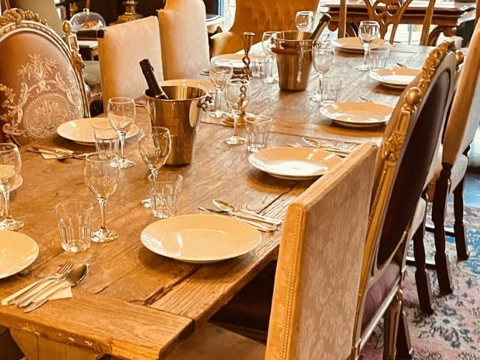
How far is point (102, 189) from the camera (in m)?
1.589
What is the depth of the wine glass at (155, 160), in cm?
174.7
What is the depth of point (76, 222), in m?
1.495
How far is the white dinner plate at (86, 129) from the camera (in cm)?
218.8
